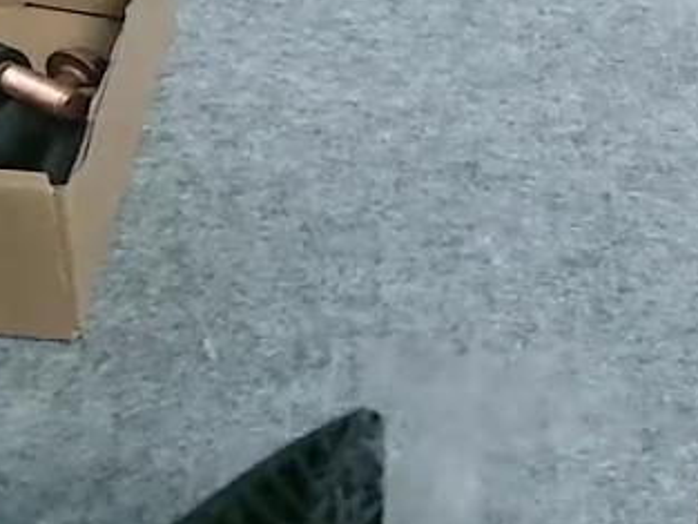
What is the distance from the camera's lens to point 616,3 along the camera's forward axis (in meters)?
0.414

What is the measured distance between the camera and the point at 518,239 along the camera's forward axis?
30.1 centimetres

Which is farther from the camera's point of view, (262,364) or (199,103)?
(199,103)

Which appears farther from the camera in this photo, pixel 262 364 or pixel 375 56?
pixel 375 56

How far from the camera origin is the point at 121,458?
0.771 ft

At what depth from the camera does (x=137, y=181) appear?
0.306 m

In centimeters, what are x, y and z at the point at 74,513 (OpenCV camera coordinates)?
(-5.8, 5.4, 22.4)

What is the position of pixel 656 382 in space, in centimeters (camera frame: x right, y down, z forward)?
(8.3, 3.2, 26.4)

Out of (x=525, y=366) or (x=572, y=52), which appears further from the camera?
(x=572, y=52)

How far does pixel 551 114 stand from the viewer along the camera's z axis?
35.0 cm

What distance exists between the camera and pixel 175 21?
367 millimetres

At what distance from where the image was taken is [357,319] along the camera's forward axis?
0.271 m

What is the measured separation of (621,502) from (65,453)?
12.9 cm

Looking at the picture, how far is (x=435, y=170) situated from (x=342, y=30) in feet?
0.281

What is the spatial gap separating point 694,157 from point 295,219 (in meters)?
0.144

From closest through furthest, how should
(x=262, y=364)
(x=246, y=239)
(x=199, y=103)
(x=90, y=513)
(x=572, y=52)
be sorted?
(x=90, y=513) → (x=262, y=364) → (x=246, y=239) → (x=199, y=103) → (x=572, y=52)

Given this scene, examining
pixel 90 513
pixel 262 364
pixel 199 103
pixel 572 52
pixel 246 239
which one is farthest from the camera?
pixel 572 52

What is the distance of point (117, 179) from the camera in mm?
289

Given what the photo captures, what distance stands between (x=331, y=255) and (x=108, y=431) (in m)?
0.081

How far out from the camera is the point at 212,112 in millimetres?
333

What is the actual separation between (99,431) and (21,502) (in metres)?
0.023

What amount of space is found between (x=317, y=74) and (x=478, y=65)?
2.40 inches

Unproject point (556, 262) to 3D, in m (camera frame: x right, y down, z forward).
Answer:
(0.062, 0.000, 0.295)
